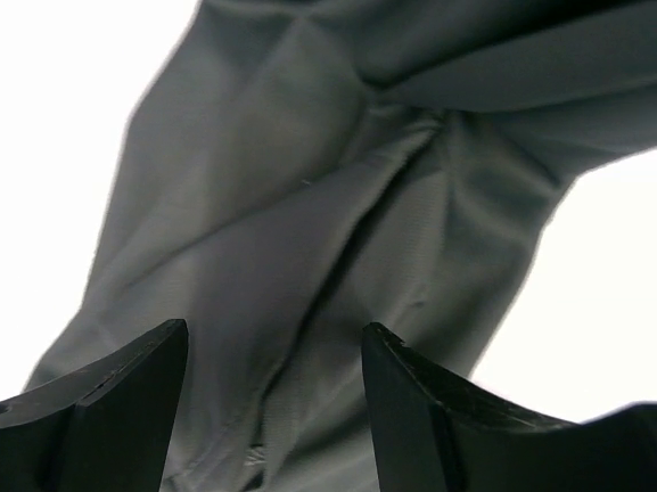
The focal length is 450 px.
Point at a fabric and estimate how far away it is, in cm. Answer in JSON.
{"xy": [342, 165], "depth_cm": 15.7}
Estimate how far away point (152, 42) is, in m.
0.169
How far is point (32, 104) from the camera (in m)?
0.170
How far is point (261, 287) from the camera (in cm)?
15.3
